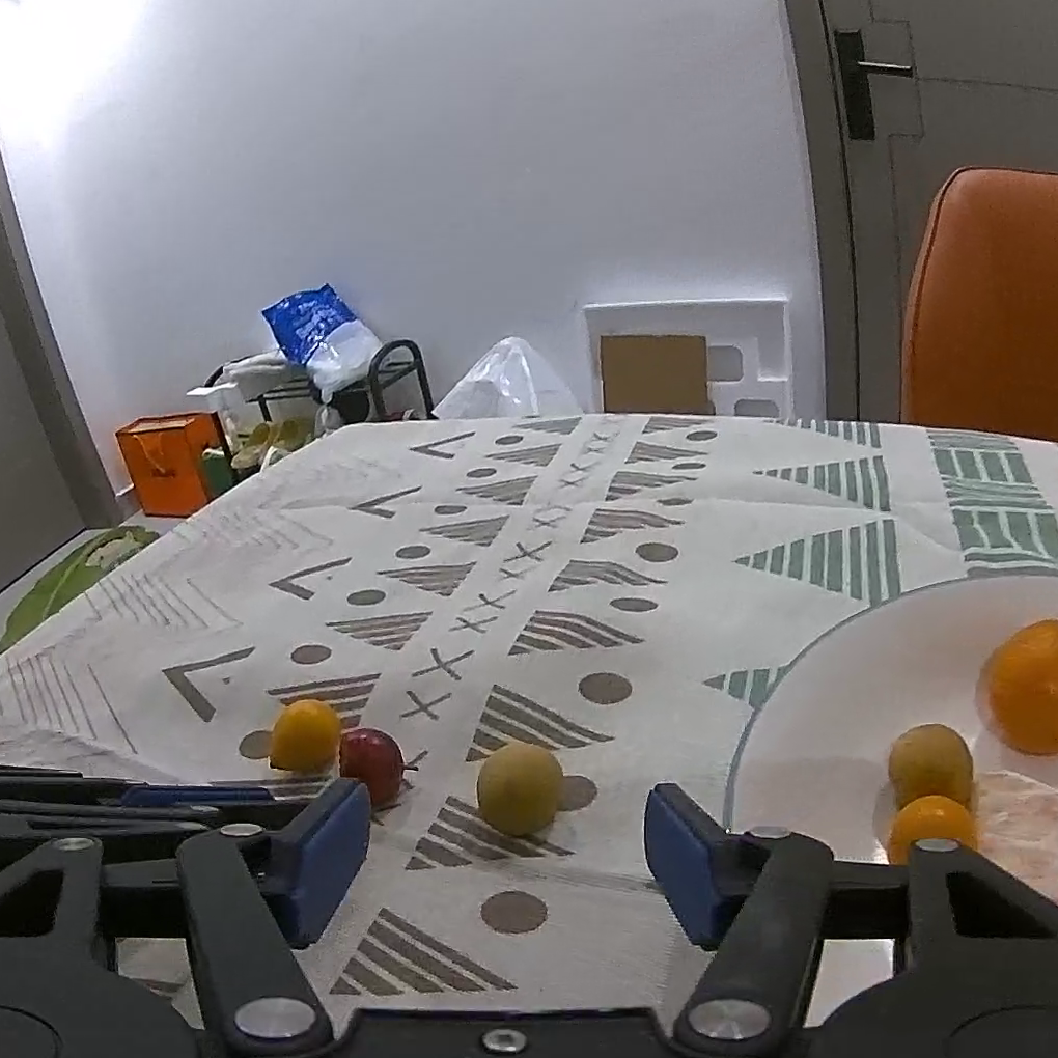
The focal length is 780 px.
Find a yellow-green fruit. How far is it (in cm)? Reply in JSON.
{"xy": [520, 784], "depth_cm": 22.3}
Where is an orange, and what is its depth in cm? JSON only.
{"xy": [1050, 676], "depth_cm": 18.4}
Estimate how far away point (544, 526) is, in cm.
38.6
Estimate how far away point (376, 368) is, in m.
1.772
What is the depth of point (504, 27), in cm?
134.4
